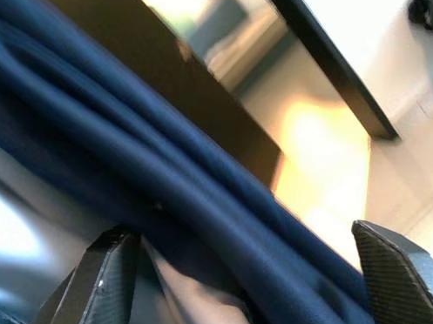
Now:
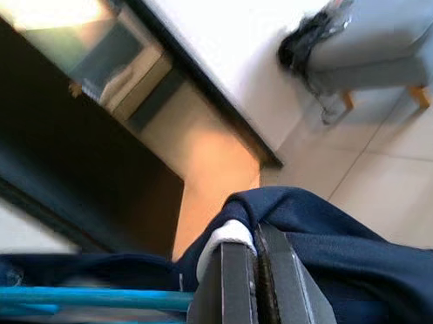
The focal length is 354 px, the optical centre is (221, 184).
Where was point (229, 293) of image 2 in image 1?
on the gripper
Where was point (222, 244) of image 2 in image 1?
on the gripper
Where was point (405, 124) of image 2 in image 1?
out of view
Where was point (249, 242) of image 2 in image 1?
moved
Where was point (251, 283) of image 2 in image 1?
on the gripper
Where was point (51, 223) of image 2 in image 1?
hidden
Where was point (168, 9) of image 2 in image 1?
out of view
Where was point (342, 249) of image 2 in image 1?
on the gripper
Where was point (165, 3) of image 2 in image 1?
out of view
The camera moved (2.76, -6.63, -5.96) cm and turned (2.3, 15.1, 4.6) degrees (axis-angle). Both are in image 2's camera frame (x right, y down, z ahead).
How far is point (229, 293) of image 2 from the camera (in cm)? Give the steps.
Same point in image 1: it moves with the camera, so can't triangulate
Depth: about 7.2 cm
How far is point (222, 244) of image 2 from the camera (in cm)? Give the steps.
Same point in image 1: it moves with the camera, so can't triangulate
Depth: about 8.5 cm
